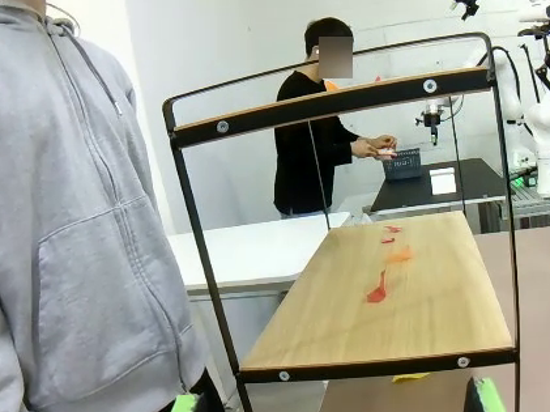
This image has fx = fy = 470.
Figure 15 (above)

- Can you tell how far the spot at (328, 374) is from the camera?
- 0.31 m.
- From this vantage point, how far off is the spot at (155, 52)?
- 2.10 m.
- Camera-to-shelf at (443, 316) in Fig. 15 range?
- 0.35 m.
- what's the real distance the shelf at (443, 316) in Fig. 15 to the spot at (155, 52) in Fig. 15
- 2.04 m.
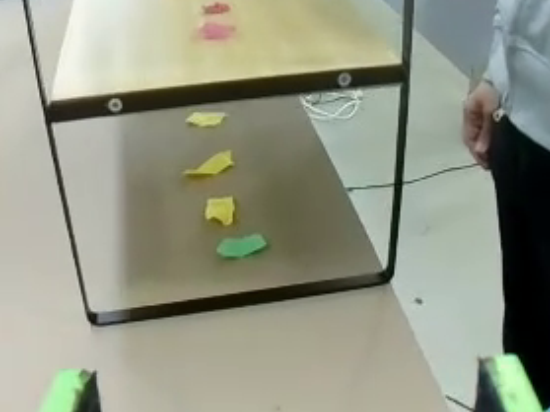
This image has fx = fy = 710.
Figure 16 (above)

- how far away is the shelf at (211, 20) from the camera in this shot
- 0.47 m.
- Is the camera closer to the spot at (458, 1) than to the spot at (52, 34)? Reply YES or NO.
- NO.
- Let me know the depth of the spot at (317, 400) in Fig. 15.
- 1.99 m.
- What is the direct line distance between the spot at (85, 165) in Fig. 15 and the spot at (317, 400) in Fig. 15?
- 1.78 m.
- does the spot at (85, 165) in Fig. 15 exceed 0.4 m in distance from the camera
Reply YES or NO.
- YES.
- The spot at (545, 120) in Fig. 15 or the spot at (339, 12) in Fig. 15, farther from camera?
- The spot at (339, 12) in Fig. 15.
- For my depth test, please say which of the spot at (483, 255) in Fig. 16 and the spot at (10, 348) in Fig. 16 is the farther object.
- The spot at (483, 255) in Fig. 16.
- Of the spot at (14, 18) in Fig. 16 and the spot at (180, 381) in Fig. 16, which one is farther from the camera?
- The spot at (14, 18) in Fig. 16.
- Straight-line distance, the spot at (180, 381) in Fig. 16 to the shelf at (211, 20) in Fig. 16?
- 0.24 m.
